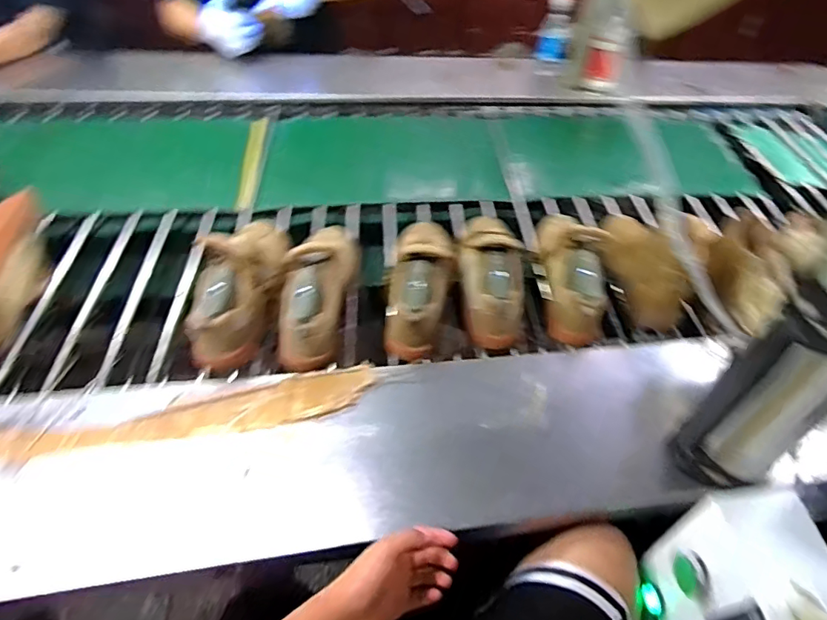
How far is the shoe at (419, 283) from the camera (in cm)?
87.9
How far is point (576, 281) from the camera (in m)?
0.843
